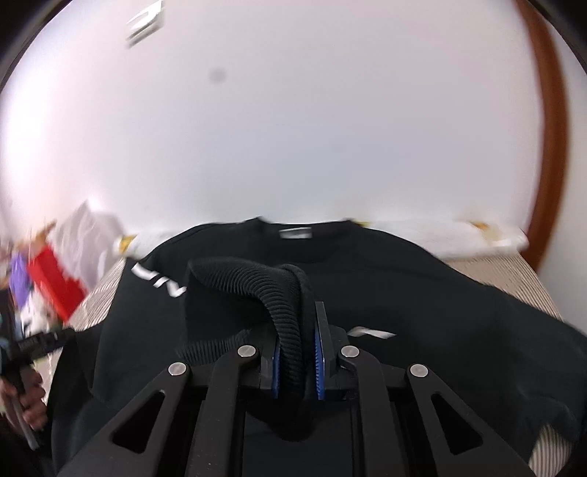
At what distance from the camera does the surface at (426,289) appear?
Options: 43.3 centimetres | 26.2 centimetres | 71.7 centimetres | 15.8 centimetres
26.2 centimetres
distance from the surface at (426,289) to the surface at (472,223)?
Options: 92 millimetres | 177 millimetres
177 millimetres
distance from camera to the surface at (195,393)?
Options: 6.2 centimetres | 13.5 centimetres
6.2 centimetres
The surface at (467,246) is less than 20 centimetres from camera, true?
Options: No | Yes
No
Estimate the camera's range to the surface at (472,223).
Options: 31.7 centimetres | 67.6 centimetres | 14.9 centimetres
31.7 centimetres
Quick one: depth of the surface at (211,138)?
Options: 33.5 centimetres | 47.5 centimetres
33.5 centimetres
